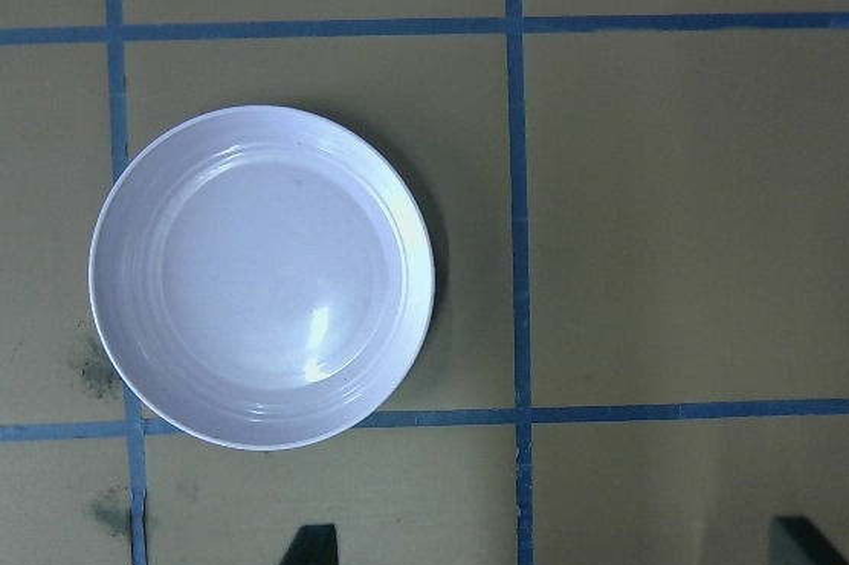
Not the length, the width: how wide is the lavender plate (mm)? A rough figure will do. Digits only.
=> 199
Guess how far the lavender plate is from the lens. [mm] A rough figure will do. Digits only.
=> 431
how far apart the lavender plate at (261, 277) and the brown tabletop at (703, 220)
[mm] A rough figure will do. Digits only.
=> 273
